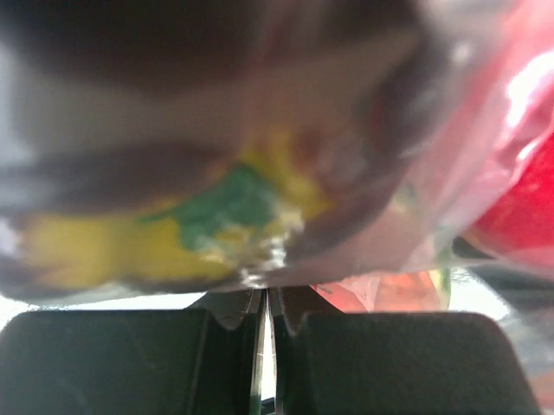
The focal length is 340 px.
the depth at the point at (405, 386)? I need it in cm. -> 3.0 centimetres.
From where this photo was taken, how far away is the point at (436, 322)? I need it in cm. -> 3.3 centimetres.
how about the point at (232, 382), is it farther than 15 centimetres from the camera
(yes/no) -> No.
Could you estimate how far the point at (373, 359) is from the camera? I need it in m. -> 0.032 metres.
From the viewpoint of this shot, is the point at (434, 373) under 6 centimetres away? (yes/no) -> Yes.
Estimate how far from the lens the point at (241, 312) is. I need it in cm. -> 7.7 centimetres.
